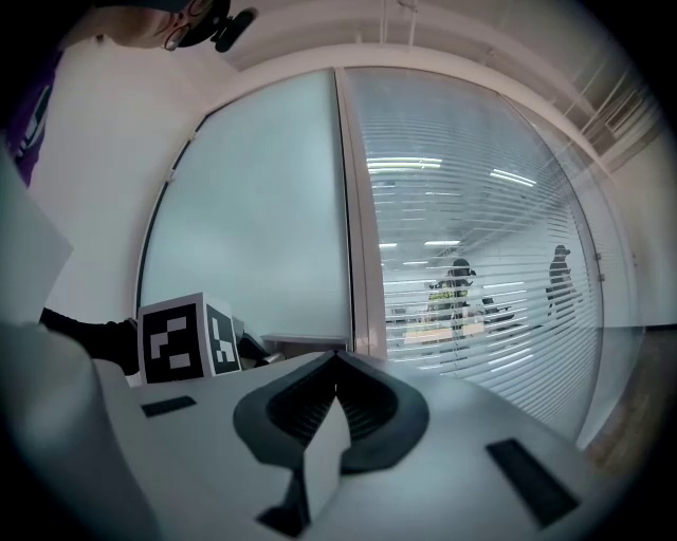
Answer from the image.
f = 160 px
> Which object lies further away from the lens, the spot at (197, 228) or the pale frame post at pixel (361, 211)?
The spot at (197, 228)
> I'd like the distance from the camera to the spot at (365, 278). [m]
0.288 m
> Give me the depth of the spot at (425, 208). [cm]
32.0 cm
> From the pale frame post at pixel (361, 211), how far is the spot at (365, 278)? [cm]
13.9 cm
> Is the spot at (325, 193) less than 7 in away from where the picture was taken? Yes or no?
No
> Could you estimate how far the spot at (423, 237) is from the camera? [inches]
12.1 in
